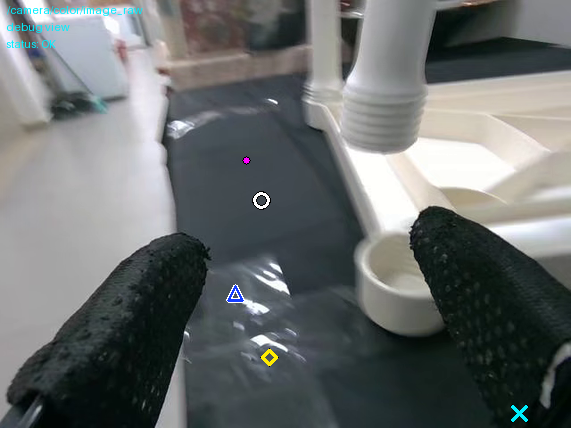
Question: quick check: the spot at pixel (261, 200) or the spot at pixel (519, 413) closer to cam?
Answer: spot at pixel (519, 413)

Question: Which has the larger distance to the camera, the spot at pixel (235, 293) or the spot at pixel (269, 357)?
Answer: spot at pixel (235, 293)

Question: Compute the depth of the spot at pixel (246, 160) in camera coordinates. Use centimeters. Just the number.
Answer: 42.9

